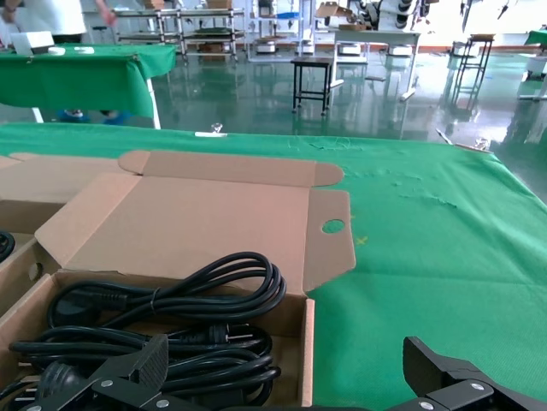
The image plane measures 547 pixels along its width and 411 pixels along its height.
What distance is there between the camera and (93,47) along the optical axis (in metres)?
2.296

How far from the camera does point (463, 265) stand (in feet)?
1.264

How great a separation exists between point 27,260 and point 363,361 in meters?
0.347

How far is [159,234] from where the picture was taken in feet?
1.180

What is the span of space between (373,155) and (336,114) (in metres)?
2.528

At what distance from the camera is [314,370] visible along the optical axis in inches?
11.05

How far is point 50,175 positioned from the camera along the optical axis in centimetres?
52.8

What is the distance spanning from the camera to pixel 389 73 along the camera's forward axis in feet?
13.932

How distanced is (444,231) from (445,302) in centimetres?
13.0

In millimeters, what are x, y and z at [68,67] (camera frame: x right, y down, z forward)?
(-1273, -864, 2041)

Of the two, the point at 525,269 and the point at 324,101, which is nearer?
the point at 525,269

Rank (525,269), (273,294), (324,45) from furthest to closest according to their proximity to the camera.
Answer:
1. (324,45)
2. (525,269)
3. (273,294)

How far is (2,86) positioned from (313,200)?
109.83 inches

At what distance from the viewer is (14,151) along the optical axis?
69.7 cm

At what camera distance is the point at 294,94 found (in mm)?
3163

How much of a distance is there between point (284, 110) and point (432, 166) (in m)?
2.728

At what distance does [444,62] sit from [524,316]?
17.588 feet

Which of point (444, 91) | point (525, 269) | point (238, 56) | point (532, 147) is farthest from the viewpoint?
point (238, 56)

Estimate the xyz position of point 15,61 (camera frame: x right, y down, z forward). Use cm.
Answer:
(-167.2, -94.1, 213.3)

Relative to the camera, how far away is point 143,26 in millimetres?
5489

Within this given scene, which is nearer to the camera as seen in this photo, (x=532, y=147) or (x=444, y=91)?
(x=532, y=147)

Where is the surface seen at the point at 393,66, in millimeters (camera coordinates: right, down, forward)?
(1614, -1925, 4542)

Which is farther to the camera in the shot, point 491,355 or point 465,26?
point 465,26
